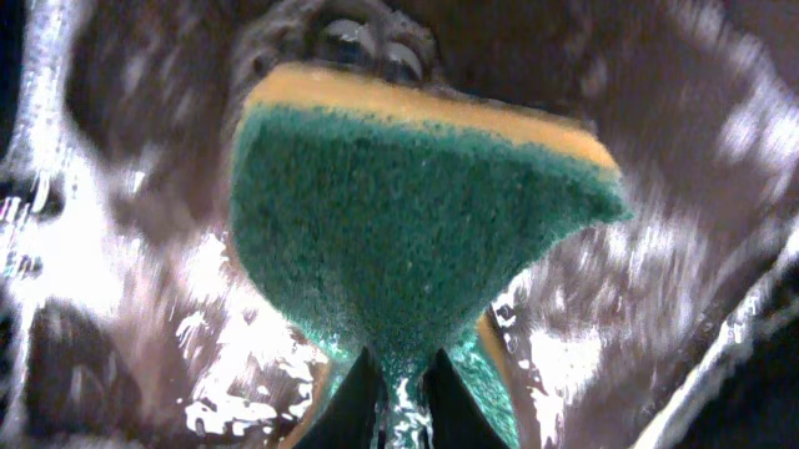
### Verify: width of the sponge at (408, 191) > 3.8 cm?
yes

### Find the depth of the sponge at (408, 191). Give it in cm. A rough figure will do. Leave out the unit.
8

